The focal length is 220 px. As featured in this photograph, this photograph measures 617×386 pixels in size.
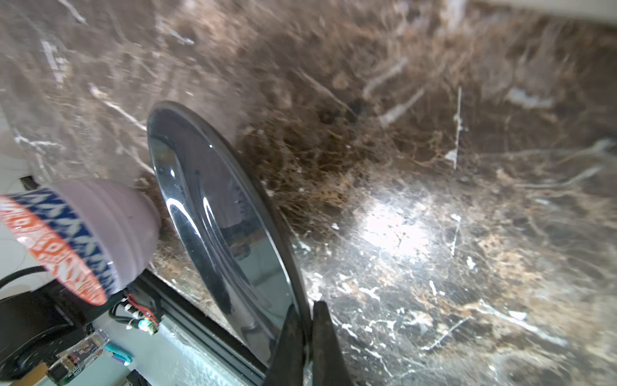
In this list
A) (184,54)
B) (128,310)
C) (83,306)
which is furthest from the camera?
(128,310)

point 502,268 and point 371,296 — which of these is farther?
point 371,296

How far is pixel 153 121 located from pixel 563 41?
7.06 inches

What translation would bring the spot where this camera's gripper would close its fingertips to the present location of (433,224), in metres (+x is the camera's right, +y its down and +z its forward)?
(0.071, -0.033, 0.027)

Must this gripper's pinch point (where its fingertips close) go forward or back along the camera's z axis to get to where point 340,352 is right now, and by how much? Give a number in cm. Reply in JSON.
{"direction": "back", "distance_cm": 2.8}

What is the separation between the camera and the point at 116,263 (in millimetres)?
191

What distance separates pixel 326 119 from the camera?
0.414 ft

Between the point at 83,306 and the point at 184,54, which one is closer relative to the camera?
the point at 184,54

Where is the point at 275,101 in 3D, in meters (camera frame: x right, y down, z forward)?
(-0.021, -0.053, 0.136)

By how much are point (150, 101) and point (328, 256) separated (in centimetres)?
19.5

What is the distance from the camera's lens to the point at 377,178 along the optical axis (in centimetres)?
12.6

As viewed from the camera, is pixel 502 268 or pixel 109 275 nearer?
pixel 502 268

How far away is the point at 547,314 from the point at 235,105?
21.4 cm

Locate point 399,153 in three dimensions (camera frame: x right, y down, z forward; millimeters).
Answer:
(48, -19, 116)

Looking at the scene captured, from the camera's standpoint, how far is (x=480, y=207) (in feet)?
0.357

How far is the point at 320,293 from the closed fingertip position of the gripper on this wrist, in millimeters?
93

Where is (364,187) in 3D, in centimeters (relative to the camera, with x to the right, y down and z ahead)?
(3.4, -0.2, 13.1)

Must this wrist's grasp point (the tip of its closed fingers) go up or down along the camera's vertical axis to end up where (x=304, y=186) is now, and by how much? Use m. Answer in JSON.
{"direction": "up", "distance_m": 0.053}

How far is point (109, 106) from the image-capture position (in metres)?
0.216

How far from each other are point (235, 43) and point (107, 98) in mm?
172

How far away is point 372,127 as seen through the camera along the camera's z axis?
11.7 cm

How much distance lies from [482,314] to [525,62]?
4.92 inches

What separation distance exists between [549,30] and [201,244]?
0.211 m

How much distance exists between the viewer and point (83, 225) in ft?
0.580

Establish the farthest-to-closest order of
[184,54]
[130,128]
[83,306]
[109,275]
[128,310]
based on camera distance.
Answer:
1. [128,310]
2. [83,306]
3. [130,128]
4. [109,275]
5. [184,54]

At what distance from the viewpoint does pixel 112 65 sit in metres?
0.191

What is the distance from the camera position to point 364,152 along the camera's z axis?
0.124m
